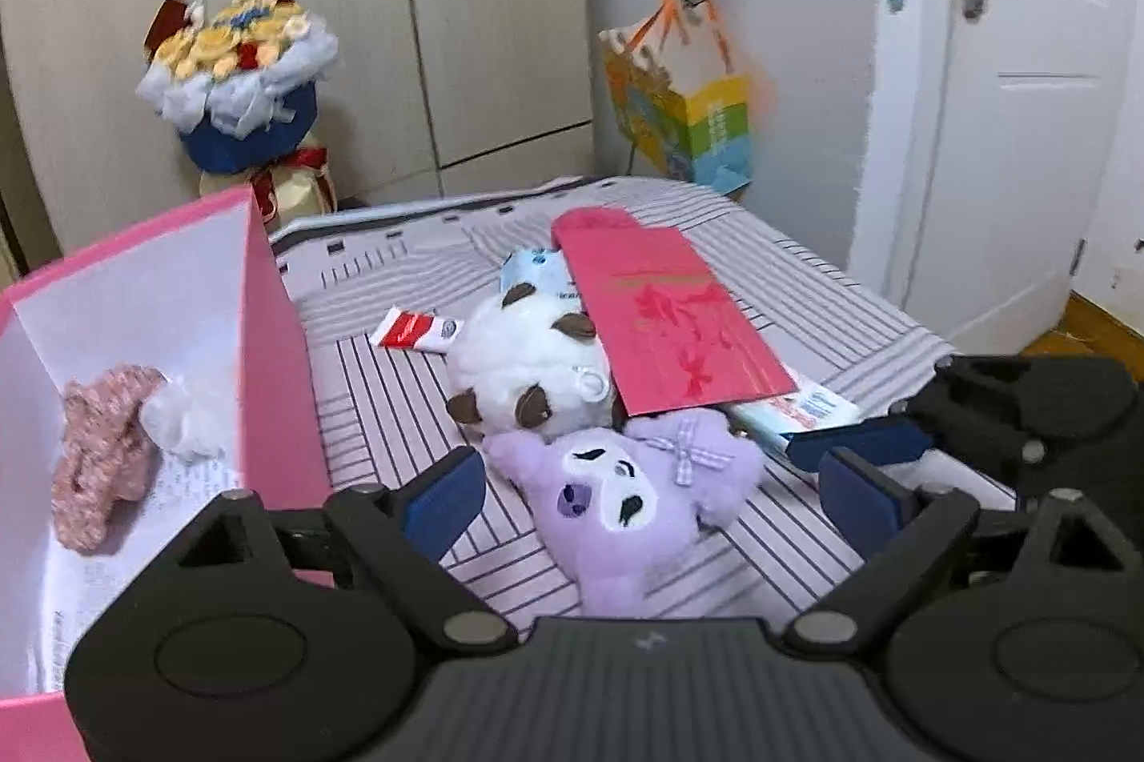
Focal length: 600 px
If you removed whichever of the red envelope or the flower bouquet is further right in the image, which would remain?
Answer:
the flower bouquet
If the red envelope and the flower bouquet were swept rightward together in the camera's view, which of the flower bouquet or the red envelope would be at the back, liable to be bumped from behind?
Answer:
the flower bouquet
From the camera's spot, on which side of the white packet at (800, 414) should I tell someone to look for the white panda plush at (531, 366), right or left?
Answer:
left
